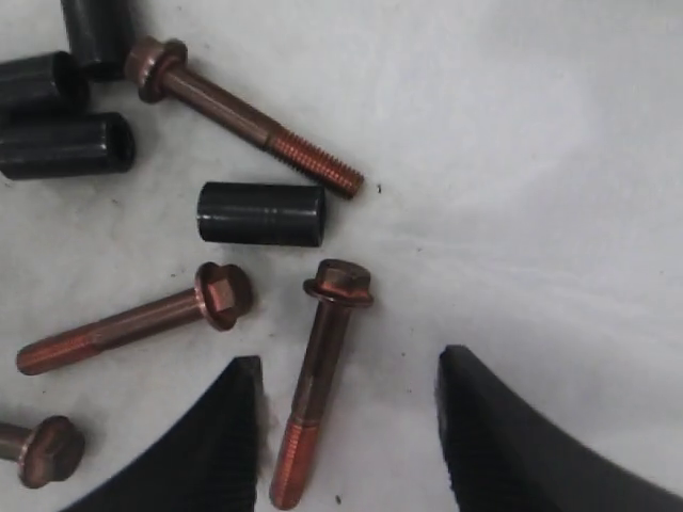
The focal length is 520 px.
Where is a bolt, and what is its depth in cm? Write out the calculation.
Position in the image: (320, 374)
Edges: (306, 483), (343, 260)
Apparent size = √((343 − 306)² + (483 − 260)²) = 226 px
Real size ≈ 6.8 cm
Distance = focal length × real size / apparent size = 520 × 6.8 / 226 = 15.6 cm
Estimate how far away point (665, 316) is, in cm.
14.4
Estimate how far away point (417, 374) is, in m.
0.15
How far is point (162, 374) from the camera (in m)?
0.16
